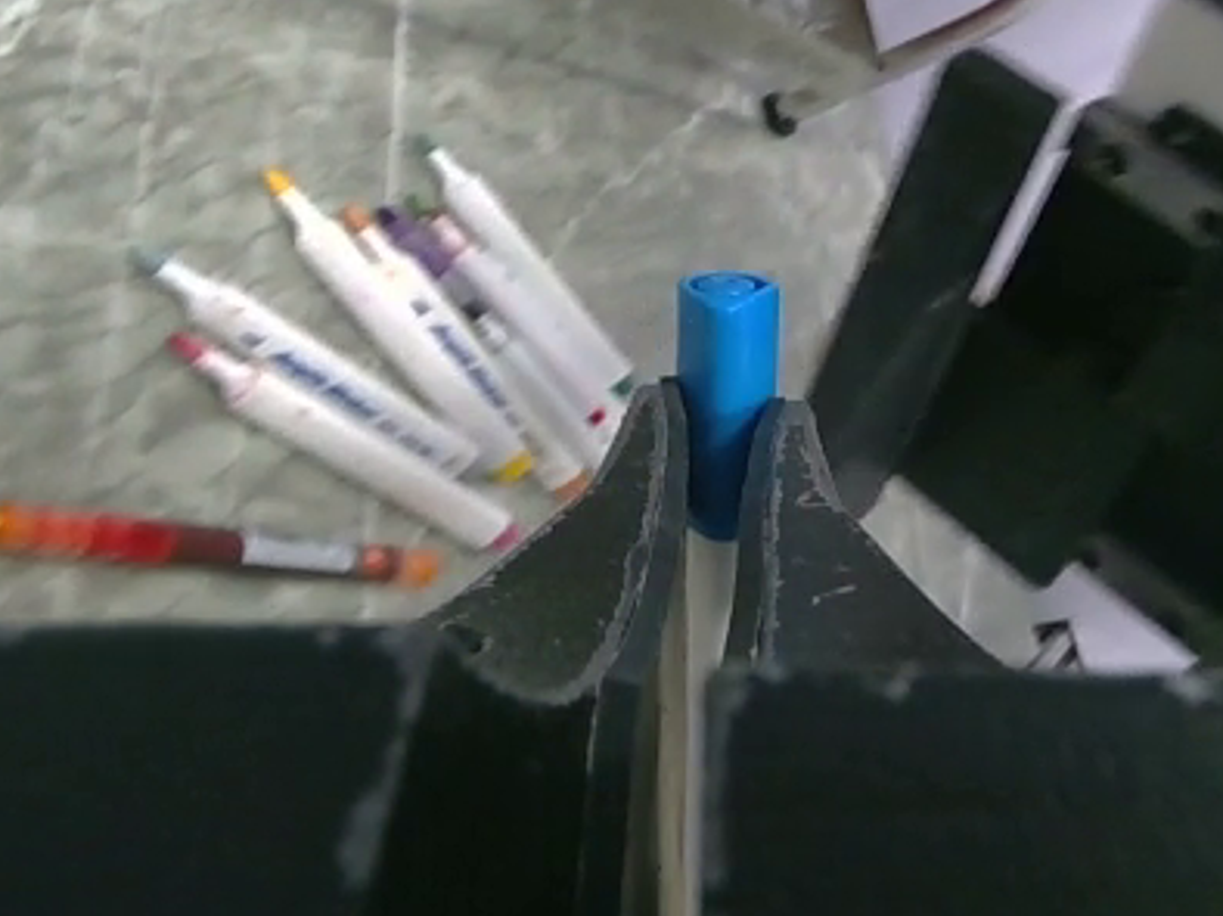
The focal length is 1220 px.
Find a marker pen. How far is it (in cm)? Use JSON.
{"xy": [221, 308], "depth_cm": 28.5}
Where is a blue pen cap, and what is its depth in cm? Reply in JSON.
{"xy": [724, 315], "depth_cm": 13.7}
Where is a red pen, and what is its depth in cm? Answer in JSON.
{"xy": [1, 526], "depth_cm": 22.9}
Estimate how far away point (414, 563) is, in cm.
31.7
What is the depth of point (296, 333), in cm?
30.0
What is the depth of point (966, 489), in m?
0.243
